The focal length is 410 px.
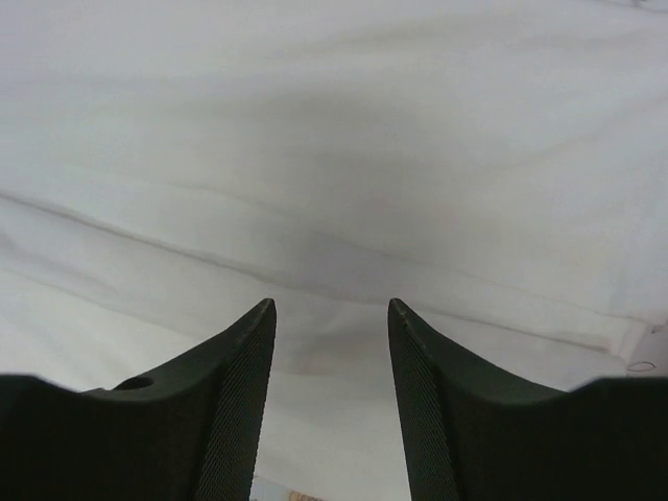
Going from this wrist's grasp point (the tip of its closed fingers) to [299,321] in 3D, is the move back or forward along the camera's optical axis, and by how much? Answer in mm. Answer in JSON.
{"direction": "forward", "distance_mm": 47}

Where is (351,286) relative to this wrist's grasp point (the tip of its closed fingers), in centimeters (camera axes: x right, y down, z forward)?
(0.9, -0.5, 4.0)

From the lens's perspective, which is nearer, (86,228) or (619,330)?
(619,330)

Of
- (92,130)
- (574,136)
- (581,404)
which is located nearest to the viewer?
(581,404)

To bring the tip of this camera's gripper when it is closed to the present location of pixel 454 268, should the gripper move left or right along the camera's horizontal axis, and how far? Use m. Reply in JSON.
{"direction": "right", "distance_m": 0.055}

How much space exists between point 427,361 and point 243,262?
0.406 ft

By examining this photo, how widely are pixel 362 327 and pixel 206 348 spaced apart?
0.106 metres

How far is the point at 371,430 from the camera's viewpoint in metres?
0.205

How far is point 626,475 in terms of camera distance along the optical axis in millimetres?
33

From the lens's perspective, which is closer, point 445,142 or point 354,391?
point 445,142

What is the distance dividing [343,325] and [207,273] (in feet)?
0.229

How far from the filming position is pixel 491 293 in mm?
182

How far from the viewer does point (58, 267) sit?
206mm

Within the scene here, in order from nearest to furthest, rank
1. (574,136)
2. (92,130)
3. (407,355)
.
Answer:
1. (407,355)
2. (574,136)
3. (92,130)

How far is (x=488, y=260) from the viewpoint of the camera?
0.588 ft

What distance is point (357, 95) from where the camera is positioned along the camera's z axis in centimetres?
17.1

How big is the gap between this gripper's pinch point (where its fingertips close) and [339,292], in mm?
42

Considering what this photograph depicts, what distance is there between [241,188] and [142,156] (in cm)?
4.9

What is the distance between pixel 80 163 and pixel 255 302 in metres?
0.105

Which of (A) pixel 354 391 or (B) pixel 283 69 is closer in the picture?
(B) pixel 283 69

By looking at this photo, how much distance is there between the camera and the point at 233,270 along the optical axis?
0.639ft

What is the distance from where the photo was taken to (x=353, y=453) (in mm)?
209

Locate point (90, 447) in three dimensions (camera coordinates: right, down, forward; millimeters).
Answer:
(-27, 21, 44)

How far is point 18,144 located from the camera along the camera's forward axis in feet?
0.636

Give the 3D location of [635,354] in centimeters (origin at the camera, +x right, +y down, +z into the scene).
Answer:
(13.4, 4.4, 18.0)

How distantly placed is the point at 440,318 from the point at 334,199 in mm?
73

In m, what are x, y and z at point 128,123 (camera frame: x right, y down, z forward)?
(-0.094, -0.060, 0.185)
